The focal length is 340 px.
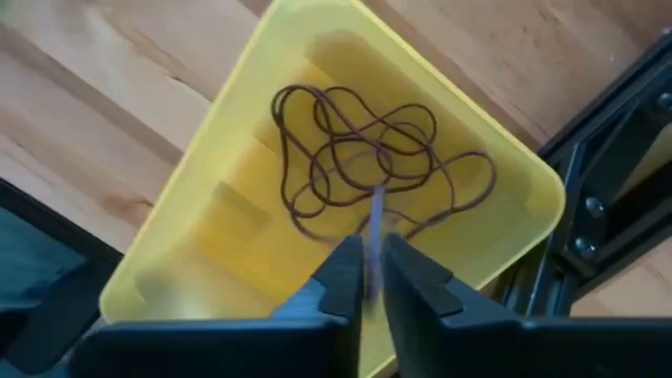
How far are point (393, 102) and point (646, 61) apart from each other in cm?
11.6

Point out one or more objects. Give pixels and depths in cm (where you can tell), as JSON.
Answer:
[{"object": "yellow basket", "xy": [201, 211], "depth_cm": 21.4}, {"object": "dark band", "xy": [379, 192]}]

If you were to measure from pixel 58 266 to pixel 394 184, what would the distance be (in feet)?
1.559

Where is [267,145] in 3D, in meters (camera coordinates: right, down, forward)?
(-0.043, -0.025, 0.193)

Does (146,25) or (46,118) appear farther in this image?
(46,118)

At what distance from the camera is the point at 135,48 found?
0.590ft

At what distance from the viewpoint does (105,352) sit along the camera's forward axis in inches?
1.37

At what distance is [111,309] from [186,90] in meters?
0.118

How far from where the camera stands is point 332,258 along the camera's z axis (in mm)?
84

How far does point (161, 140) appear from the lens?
0.652ft

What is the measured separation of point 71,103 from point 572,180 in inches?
10.42

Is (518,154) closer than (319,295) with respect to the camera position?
No

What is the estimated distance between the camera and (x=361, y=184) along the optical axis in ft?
0.644

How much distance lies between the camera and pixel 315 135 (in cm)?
18.8

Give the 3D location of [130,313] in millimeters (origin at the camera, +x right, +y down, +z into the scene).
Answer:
(-109, 64, 173)

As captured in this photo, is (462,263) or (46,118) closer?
(462,263)

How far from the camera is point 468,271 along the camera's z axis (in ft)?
0.487

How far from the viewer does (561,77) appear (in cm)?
16.6
